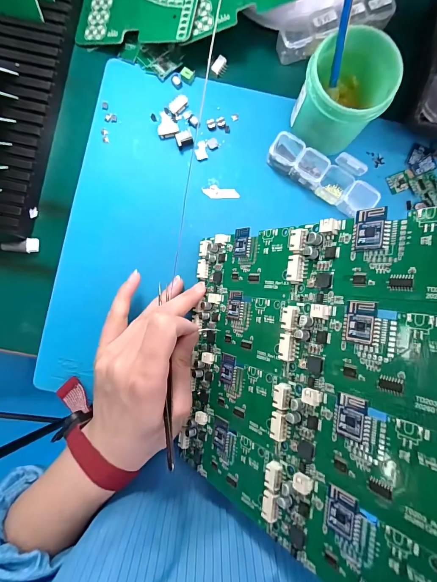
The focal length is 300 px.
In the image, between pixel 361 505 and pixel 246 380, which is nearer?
pixel 361 505

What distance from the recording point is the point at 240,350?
0.217 metres

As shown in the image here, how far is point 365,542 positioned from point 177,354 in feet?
0.484

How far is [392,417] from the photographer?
0.138m

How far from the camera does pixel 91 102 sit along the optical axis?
27.1 centimetres

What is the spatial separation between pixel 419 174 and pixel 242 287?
0.197 meters

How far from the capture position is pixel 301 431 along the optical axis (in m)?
0.173

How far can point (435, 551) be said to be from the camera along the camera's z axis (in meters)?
0.121

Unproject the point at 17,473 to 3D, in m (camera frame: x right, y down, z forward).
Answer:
(-0.180, 0.163, 0.270)

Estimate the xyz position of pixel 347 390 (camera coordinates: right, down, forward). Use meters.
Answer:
(0.066, 0.051, 0.154)

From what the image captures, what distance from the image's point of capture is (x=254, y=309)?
212 mm

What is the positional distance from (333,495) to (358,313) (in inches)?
3.70

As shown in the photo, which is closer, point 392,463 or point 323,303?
point 392,463

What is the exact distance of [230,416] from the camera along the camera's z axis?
0.219 m

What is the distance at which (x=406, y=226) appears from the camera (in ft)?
0.462

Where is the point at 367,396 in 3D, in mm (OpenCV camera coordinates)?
(72, 51, 147)

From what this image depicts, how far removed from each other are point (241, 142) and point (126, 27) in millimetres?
136

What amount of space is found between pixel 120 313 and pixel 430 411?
0.202 meters

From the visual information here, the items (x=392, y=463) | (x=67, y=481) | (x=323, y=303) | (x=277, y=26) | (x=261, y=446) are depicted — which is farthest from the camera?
(x=277, y=26)

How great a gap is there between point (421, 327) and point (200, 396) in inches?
6.68

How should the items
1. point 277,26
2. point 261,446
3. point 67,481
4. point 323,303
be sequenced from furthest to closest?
point 277,26, point 67,481, point 261,446, point 323,303

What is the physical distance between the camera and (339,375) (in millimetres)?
158

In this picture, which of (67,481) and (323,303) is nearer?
(323,303)
